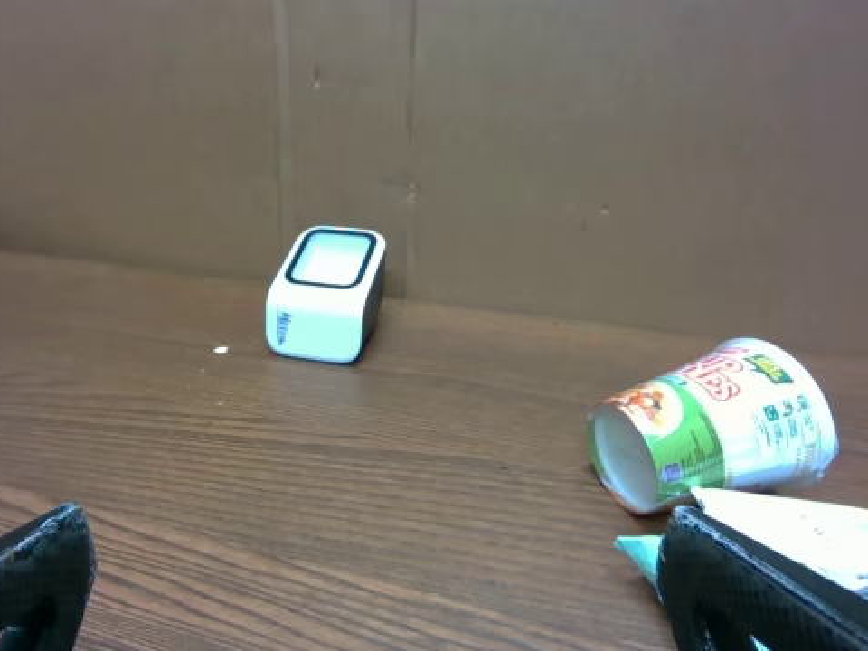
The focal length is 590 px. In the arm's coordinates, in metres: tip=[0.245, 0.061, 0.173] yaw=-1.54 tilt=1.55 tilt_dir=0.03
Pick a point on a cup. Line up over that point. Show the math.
Cup: at (722, 425)
Where the gripper would land: below the image
Gap right in the image ≈ 0.196 m
Gap up in the image ≈ 0.203 m
Image right, in the arm's axes = (cos(yaw), sin(yaw)) = (cos(-1.54), sin(-1.54)) = (0.031, -1.000)
Image up, in the arm's axes = (-sin(yaw), cos(yaw)) = (1.000, 0.031)
Move = gap right × image right + gap up × image up = 0.196 × (0.031, -1.000) + 0.203 × (1.000, 0.031) = (0.209, -0.190) m
Target = tip + move = (0.245, 0.061) + (0.209, -0.190) = (0.454, -0.129) m
Distance to move = √(0.209² + (-0.190)²) = 0.282 m
Already lined up (within 0.02 m)? 0.282 ≥ 0.02, so no
